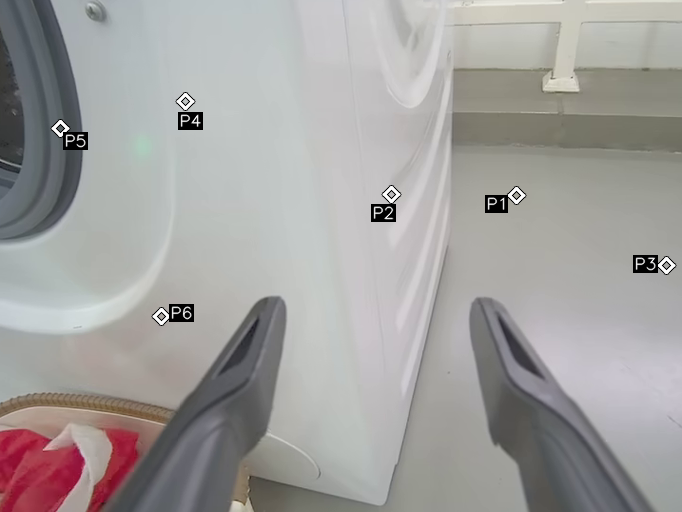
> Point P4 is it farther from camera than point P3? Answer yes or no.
No
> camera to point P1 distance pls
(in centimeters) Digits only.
80.8
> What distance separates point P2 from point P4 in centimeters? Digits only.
15.7
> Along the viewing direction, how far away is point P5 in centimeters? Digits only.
24.1
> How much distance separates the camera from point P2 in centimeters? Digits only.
30.9
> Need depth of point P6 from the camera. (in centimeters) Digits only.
30.1
